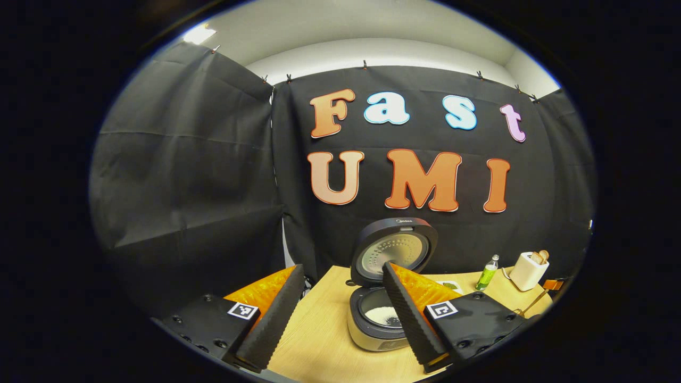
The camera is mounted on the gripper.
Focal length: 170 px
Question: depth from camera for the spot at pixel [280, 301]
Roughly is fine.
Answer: The spot at pixel [280, 301] sits about 3 inches away.

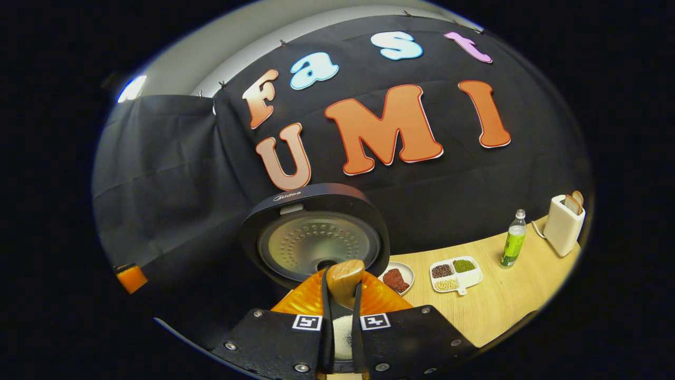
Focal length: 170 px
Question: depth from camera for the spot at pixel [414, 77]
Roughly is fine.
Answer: The spot at pixel [414, 77] sits about 16 inches away.

